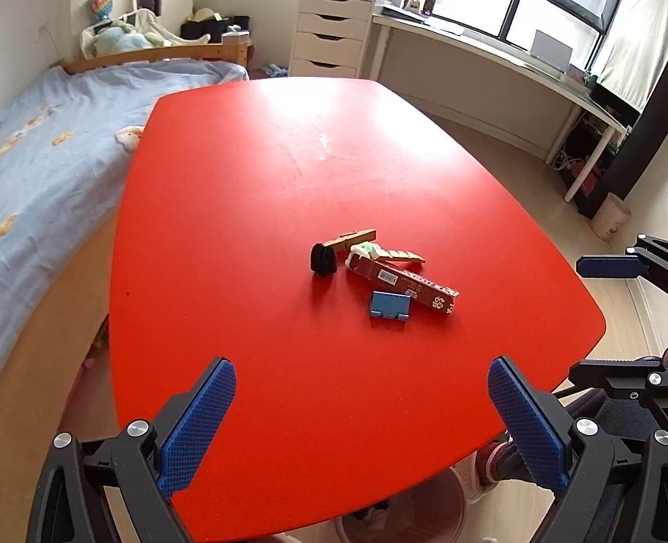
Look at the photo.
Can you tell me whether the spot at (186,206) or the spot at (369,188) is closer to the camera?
That's the spot at (186,206).
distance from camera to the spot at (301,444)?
Roughly 0.187 metres.
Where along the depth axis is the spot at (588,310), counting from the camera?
It's about 0.292 metres away.
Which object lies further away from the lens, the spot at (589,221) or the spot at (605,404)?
It would be the spot at (589,221).
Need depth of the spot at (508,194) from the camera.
That's 0.421 metres.
